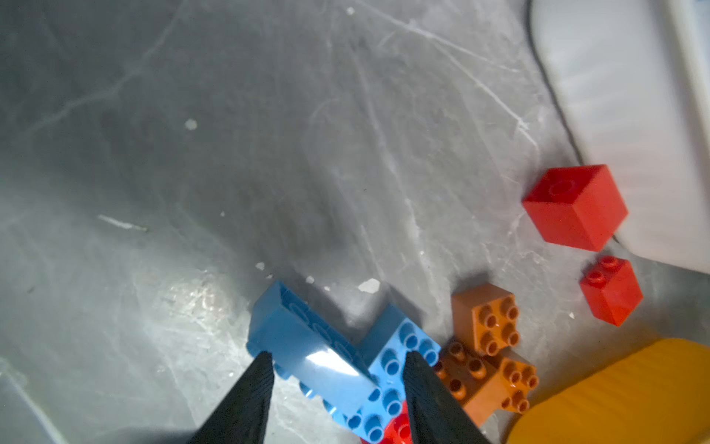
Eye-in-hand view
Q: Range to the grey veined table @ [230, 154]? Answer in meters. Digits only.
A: 0.119
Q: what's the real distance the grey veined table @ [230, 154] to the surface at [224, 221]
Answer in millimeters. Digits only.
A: 30
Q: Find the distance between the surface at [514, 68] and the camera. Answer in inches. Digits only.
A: 6.1
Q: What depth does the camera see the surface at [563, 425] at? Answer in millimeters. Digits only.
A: 172
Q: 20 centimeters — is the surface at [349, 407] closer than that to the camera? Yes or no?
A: Yes
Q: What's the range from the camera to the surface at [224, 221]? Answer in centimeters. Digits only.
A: 12.2
